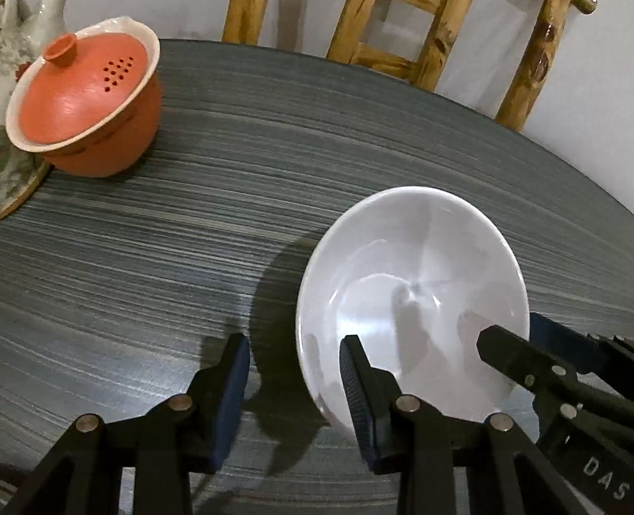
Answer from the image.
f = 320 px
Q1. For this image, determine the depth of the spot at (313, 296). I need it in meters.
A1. Approx. 0.123m

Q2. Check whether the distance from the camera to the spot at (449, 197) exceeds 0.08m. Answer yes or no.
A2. Yes

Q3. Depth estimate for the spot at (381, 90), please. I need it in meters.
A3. Approx. 0.218m

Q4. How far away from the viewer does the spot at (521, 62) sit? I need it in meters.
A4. Approx. 0.250m

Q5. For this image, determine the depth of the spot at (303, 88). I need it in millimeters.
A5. Approx. 202mm

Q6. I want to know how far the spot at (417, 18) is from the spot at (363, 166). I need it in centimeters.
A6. Approx. 29.9cm

